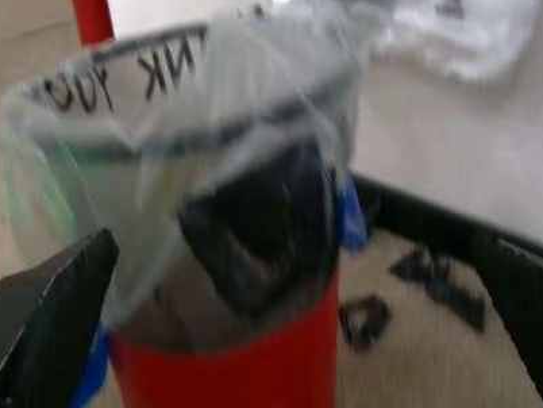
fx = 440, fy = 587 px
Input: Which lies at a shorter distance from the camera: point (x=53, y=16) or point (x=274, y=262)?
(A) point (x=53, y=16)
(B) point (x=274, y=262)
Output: (B) point (x=274, y=262)
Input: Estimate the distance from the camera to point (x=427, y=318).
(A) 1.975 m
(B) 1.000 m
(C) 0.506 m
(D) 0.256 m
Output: (C) 0.506 m
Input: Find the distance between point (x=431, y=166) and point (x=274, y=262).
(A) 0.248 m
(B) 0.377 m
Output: (B) 0.377 m
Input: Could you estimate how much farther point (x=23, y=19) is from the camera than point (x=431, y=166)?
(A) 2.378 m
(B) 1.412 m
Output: (B) 1.412 m
